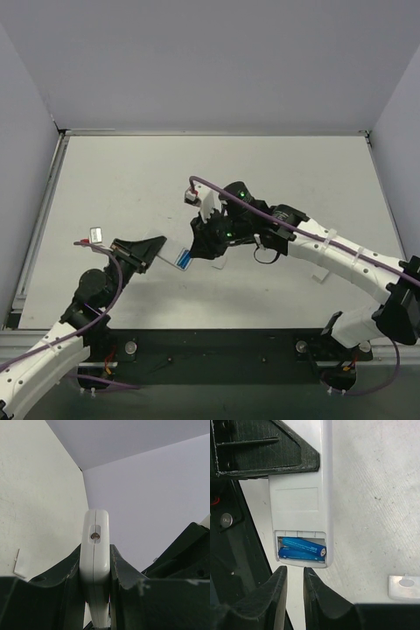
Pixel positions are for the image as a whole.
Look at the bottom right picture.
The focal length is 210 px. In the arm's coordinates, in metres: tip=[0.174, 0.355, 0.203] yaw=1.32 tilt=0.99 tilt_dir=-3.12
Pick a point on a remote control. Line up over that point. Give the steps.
Remote control: at (299, 499)
Going straight down, the gripper lands at: (342, 565)
Error right in the image ≈ -0.001 m
Error up in the image ≈ 0.057 m
Image right, in the arm's axes = (cos(yaw), sin(yaw)) = (cos(1.32), sin(1.32)) = (0.248, 0.969)
Image up, in the arm's axes = (-sin(yaw), cos(yaw)) = (-0.969, 0.248)
Move = error right × image right + error up × image up = -0.001 × (0.248, 0.969) + 0.057 × (-0.969, 0.248) = (-0.055, 0.013) m
Goal = tip + move = (0.174, 0.355) + (-0.055, 0.013) = (0.119, 0.368) m
Distance to move = √((-0.055)² + 0.013²) = 0.057 m
Lined up before the move (within 0.02 m)? 0.057 ≥ 0.02, so no
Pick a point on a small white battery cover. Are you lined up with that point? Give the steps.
Small white battery cover: at (406, 586)
Going straight down, the gripper lands at: (342, 565)
Error right in the image ≈ 0.094 m
Error up in the image ≈ -0.029 m
Image right, in the arm's axes = (cos(yaw), sin(yaw)) = (cos(1.32), sin(1.32)) = (0.248, 0.969)
Image up, in the arm's axes = (-sin(yaw), cos(yaw)) = (-0.969, 0.248)
Move = error right × image right + error up × image up = 0.094 × (0.248, 0.969) + (-0.029) × (-0.969, 0.248) = (0.051, 0.084) m
Goal = tip + move = (0.174, 0.355) + (0.051, 0.084) = (0.225, 0.439) m
Distance to move = √(0.051² + 0.084²) = 0.098 m
Lined up (within 0.02 m)? 0.098 ≥ 0.02, so no
